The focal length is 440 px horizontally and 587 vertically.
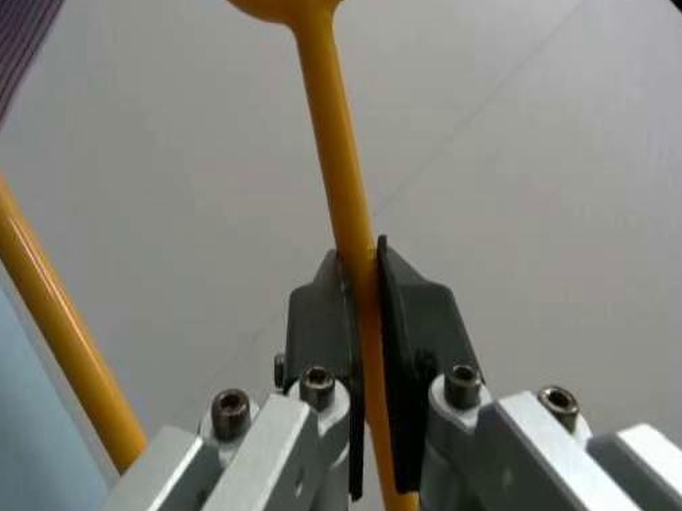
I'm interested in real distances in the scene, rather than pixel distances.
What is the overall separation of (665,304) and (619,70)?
13.81 inches

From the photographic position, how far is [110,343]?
61.9cm

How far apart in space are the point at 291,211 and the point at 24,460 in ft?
1.552

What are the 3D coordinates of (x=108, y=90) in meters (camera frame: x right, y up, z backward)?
(-0.412, 0.218, -0.759)

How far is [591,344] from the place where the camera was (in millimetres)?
773

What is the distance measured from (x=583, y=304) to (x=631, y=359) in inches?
4.22

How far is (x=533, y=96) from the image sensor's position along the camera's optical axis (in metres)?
0.863

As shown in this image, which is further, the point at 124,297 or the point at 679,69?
the point at 679,69

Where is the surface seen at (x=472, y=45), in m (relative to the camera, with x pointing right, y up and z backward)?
(0.258, 0.310, -0.885)

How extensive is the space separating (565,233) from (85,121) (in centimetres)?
86.2

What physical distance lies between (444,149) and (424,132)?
45mm

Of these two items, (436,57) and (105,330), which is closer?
(105,330)

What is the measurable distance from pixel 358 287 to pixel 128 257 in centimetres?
63.9

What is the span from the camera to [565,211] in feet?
2.702

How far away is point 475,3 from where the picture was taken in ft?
2.934

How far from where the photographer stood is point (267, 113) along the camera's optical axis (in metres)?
0.827

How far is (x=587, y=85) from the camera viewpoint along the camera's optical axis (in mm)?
874

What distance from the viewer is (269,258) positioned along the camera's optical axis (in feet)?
2.400

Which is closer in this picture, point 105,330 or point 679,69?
point 105,330

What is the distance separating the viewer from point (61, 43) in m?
0.762

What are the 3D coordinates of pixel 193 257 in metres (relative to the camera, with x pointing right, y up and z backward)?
(-0.240, -0.003, -0.697)
